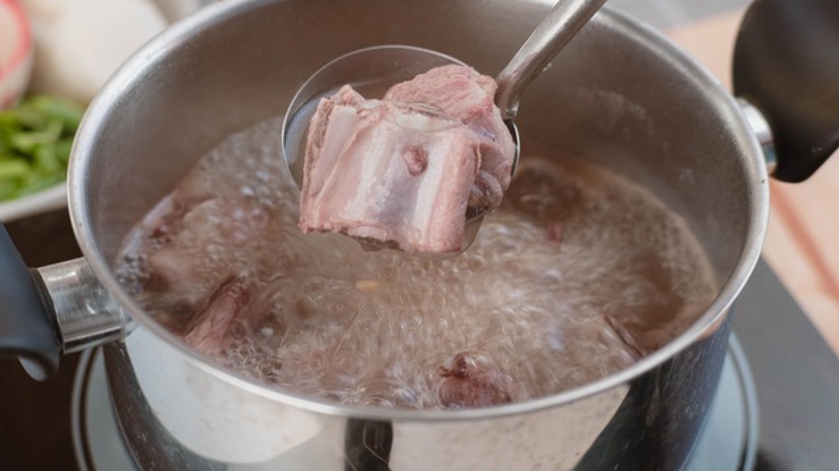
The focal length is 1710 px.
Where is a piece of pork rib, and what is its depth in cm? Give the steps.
Location: (408, 160)
Edge pixels: (302, 200), (503, 126)
Size in the image = sqrt((503 - 302)**2 + (200 - 126)**2) = 214 px
True size ~ 6.1 cm
Distance = focal length * true size / size in the image = 1710 * 6.1 / 214 = 48.7 cm
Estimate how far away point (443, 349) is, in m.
0.495
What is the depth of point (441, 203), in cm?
48.5
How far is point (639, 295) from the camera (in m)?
0.533
